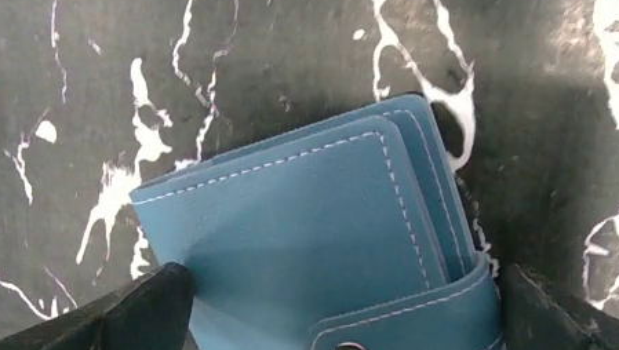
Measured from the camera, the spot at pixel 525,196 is 14.1 centimeters away.
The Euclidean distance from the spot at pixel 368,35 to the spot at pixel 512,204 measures 5.4 centimeters.
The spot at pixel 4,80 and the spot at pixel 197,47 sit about 5.8 centimeters from each other.
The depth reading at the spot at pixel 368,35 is 14.2 centimeters.
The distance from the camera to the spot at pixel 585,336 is 8.8 centimeters.
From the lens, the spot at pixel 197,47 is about 15.4 centimeters away.
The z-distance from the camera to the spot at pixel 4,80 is 17.3 centimeters.
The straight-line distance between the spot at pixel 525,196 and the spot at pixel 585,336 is 5.8 centimeters.
